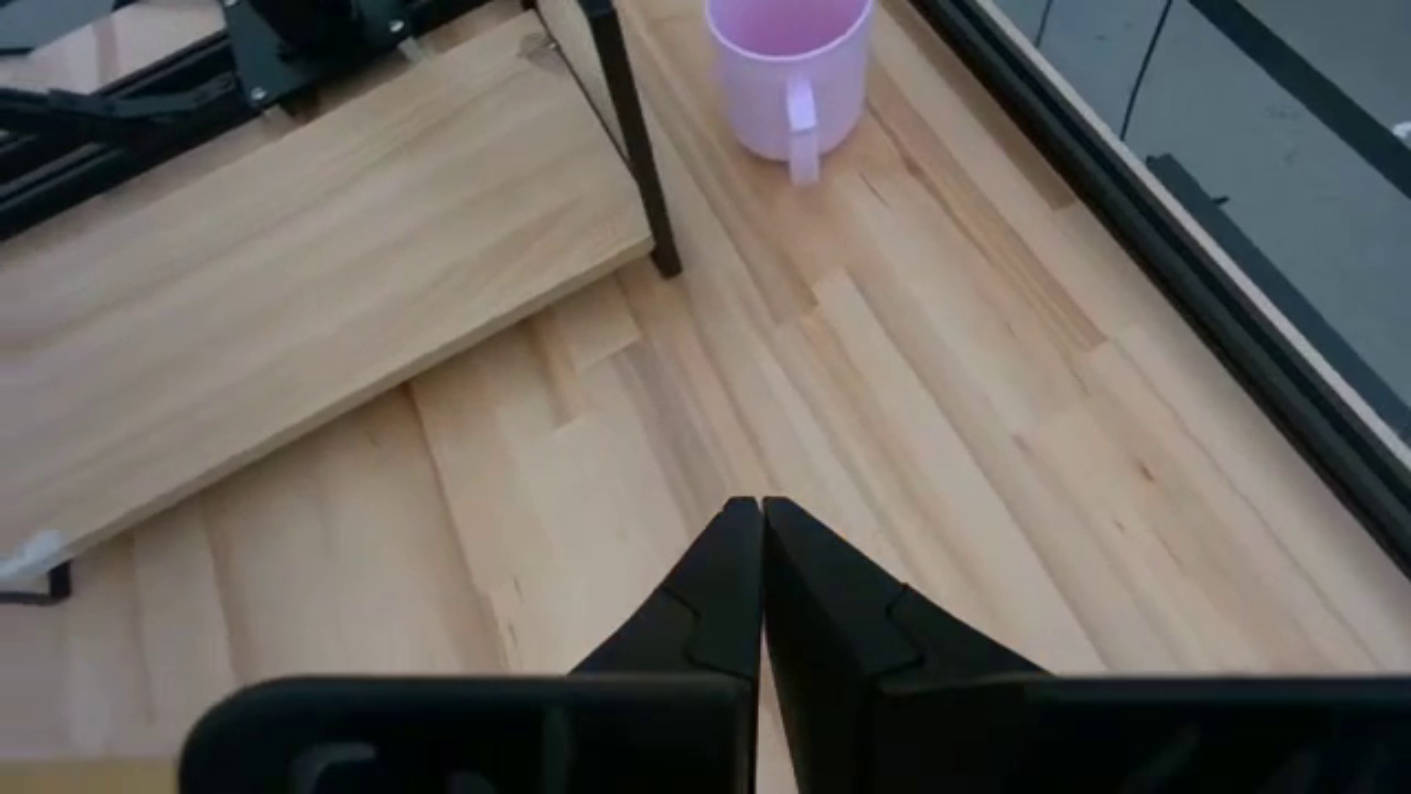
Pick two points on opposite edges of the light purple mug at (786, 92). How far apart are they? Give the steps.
True span ≈ 7.9 cm
Opposite edges: (722, 92), (865, 92)
Apparent span = 865 − 722 = 143 px
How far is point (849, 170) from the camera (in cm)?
42.7
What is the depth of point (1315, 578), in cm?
31.7
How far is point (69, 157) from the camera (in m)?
0.511
